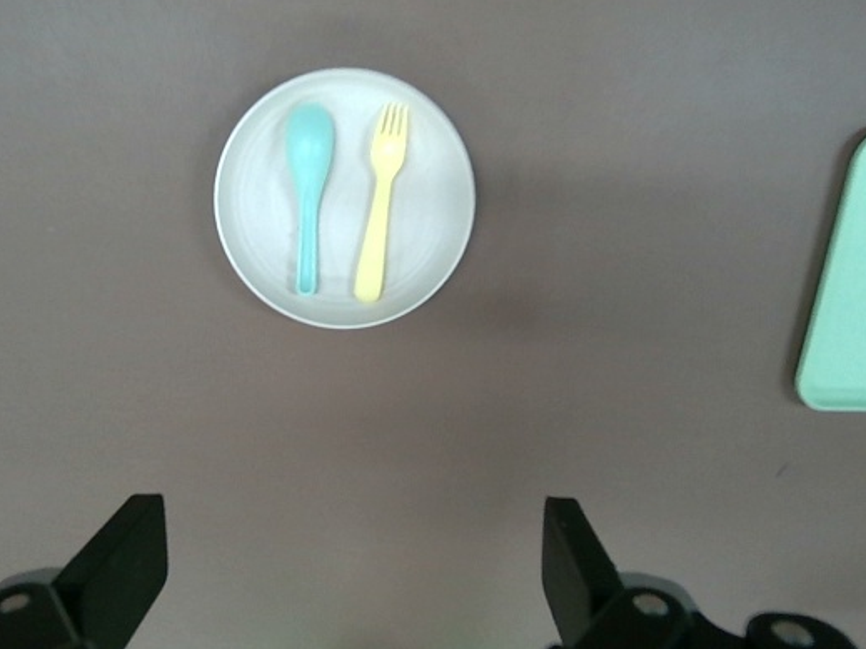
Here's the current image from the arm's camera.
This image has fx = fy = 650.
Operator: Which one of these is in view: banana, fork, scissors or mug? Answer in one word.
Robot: Fork
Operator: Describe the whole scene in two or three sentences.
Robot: A round white plate holding a light blue spoon and a pale yellow fork sits on a plain grey-brown surface. Part of a mint green object with rounded corners shows at the right edge. Two black gripper fingers reach in from the bottom corners.
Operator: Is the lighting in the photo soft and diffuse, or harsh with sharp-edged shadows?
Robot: The lighting is soft and diffuse, with only gentle shadows.
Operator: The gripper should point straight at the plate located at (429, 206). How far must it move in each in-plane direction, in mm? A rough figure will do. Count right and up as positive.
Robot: +37, +102
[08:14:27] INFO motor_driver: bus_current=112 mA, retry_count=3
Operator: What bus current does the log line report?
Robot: The log line reports a bus current of 112 mA.
